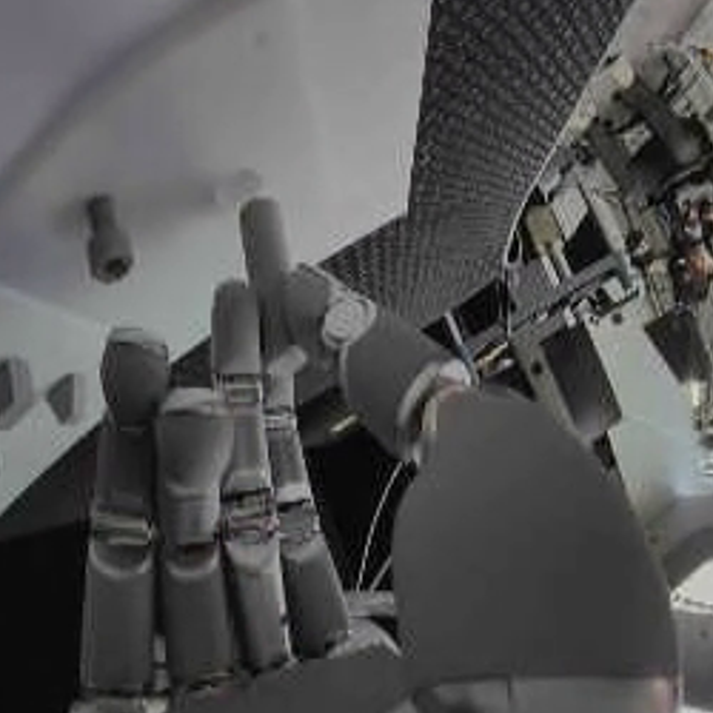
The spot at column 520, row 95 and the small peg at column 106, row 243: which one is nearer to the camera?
the small peg at column 106, row 243
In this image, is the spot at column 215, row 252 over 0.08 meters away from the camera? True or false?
true
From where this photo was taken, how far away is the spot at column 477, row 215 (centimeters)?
32.4 centimeters
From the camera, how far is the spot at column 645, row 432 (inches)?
115.8 inches
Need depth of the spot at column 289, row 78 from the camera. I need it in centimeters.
11.6 centimeters
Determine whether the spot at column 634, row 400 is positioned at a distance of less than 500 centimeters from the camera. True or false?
true
